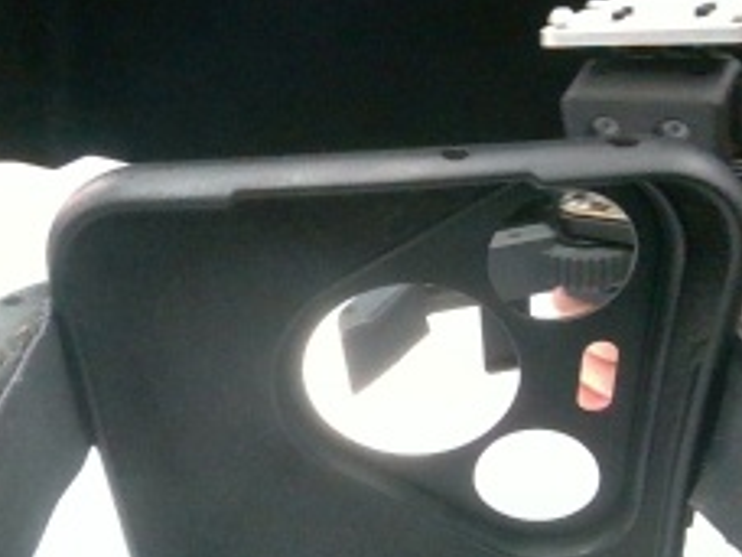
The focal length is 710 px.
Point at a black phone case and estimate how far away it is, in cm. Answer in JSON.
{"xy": [323, 548], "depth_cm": 9.4}
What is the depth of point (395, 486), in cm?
8.9
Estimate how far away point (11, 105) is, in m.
1.499
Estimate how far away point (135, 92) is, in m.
1.473
